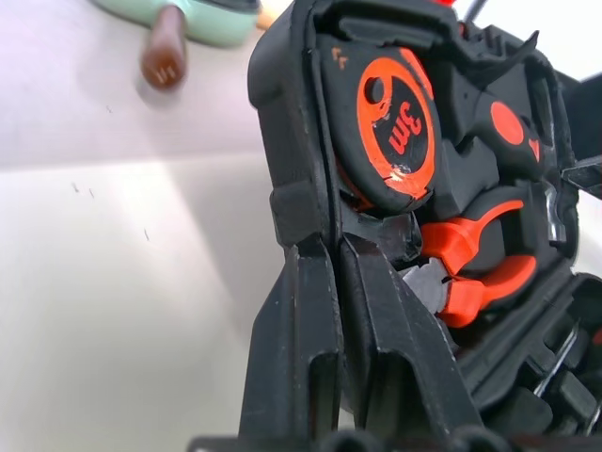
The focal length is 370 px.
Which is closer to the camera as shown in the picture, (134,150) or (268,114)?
(268,114)

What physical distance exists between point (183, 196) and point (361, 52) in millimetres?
122

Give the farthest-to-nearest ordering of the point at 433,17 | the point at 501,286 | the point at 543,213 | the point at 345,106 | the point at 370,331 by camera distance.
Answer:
the point at 543,213 → the point at 501,286 → the point at 433,17 → the point at 345,106 → the point at 370,331

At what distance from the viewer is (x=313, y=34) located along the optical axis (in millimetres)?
101

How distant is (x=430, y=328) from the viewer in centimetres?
6.6

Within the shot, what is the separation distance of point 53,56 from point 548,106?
1.040ft

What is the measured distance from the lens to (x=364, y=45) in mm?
117

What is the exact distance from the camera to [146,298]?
15.0 cm

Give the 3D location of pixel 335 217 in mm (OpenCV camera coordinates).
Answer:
(9, -3, 96)

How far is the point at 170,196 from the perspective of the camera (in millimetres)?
195

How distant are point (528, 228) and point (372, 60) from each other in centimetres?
12.5

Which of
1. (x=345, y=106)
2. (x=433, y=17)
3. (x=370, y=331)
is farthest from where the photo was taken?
(x=433, y=17)

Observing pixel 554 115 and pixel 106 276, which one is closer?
pixel 106 276

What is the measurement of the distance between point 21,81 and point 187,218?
14.1 cm

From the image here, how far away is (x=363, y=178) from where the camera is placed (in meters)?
0.105

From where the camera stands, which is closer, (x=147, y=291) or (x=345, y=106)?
(x=345, y=106)

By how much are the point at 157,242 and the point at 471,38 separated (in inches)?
6.51

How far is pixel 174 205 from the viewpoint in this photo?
0.191 m

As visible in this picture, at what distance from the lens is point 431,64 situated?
0.488ft

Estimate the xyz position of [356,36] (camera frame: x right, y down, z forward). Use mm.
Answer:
(17, -60, 115)

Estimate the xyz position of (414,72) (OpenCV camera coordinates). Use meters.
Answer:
(0.040, -0.055, 0.130)

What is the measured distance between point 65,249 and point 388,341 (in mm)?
145

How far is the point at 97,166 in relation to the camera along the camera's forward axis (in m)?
0.192
